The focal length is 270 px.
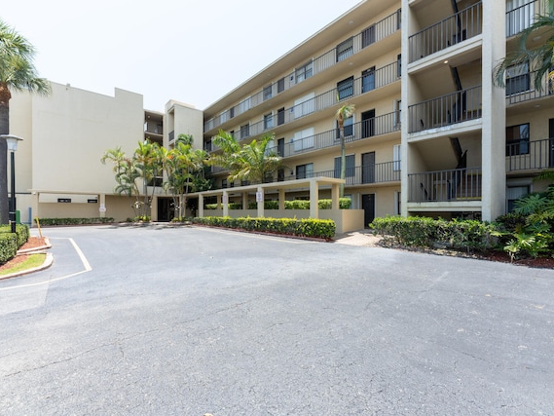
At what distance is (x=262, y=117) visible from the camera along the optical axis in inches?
1075

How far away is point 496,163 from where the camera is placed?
1023 centimetres

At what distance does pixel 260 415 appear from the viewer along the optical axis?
7.19 feet

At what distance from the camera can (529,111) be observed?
39.2 feet

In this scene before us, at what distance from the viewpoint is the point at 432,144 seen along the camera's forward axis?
40.9 feet

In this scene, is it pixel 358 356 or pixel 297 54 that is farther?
pixel 297 54

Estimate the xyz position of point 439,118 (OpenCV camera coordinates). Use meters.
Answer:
(8.16, -4.49, 13.24)

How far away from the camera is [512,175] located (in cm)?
1236

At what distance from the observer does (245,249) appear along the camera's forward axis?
36.2 feet

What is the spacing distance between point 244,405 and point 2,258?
941cm

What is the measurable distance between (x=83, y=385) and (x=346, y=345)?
2787 mm

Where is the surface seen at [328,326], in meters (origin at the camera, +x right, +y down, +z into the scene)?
(0.73, 1.68, 3.78)

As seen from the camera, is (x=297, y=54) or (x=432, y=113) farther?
(x=297, y=54)

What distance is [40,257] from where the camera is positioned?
936 cm

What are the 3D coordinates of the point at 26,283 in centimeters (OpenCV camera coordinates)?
(-600, 180, 662)

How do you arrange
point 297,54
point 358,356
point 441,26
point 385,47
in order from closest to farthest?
point 358,356, point 441,26, point 385,47, point 297,54

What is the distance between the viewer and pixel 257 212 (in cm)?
2143

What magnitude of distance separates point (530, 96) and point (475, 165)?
3.37 meters

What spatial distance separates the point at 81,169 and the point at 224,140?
18.1 metres

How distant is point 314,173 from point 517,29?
13.5m

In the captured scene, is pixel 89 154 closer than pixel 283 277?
No

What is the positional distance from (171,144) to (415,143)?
29.7m

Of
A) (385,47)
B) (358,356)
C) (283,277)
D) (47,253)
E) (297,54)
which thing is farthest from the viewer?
(297,54)
